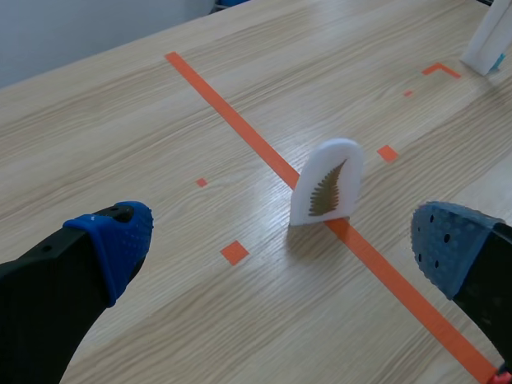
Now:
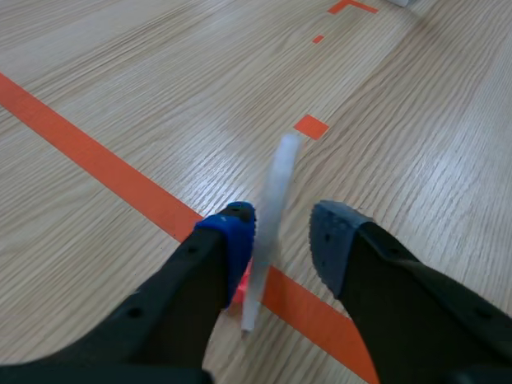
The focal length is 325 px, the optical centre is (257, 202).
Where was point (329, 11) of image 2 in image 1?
[423, 72]
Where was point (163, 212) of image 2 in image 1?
[294, 184]
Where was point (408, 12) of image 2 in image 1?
[485, 81]
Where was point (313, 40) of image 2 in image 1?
[404, 94]
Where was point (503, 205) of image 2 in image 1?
hidden
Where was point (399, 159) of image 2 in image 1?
[438, 184]
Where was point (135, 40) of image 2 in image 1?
[287, 78]
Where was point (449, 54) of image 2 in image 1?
[506, 119]
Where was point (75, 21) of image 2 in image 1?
[253, 60]
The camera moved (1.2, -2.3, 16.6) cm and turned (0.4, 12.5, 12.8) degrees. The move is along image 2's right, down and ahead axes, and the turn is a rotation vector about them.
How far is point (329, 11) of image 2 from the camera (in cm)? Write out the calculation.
In image 1: (423, 72)
Lens distortion: small
With the camera's turn undone = (423, 72) rotated by (-0.4, -12.5, -12.8) degrees = (312, 60)
Parallax in y = 60 - 11 = 49 px
Pixels from centre = 60 - 202 = -142 px
Depth = (focal length · move down - pixels from centre · move ahead) / parallax = (325 · (-2.3) - (-142) · 16.6) / 49 = (-747.5 - (-2357.2)) / 49 = 1609.7 / 49 = 32.9 cm
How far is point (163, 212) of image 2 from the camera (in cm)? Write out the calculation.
In image 1: (294, 184)
Lens distortion: small
With the camera's turn undone = (294, 184) rotated by (-0.4, -12.5, -12.8) degrees = (219, 186)
Parallax in x = 219 - 163 = 56 px
Pixels from centre = 219 - 257 = -38 px
Depth = (focal length · move right - pixels from centre · move ahead) / parallax = (325 · 1.2 - (-38) · 16.6) / 56 = (390 - (-630.8)) / 56 = 1020.8 / 56 = 18.2 cm
